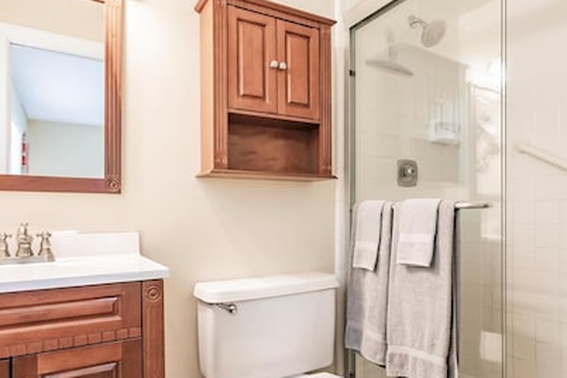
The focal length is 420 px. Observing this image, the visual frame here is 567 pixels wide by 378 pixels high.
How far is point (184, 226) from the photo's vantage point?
160cm

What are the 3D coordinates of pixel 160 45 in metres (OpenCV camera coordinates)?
(-0.44, -0.52, 1.61)

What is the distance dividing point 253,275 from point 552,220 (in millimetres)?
1455

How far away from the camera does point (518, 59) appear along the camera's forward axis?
6.72 ft

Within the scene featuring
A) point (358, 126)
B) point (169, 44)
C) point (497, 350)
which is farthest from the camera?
point (358, 126)

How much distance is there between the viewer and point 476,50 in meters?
1.55

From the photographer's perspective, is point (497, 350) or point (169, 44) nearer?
point (497, 350)

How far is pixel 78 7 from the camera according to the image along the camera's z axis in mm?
1510

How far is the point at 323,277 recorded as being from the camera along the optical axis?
1.63 meters

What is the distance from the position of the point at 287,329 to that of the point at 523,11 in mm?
1929

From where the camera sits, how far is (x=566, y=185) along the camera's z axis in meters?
1.86

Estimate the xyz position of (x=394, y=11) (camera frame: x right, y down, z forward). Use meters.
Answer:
(0.47, -0.74, 1.77)

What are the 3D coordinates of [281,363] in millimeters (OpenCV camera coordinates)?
(-5, 634, 1474)

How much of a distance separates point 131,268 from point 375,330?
94cm

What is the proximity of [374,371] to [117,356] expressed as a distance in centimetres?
113

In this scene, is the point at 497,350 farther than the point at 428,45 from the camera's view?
No

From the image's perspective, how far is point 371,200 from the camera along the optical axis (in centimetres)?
172

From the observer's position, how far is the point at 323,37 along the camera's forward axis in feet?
5.79

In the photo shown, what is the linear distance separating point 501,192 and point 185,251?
1.16m

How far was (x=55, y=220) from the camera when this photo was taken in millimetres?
1416

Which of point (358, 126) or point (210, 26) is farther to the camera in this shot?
point (358, 126)

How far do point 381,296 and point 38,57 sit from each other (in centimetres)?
144

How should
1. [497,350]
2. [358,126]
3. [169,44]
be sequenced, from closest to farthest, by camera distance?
[497,350]
[169,44]
[358,126]
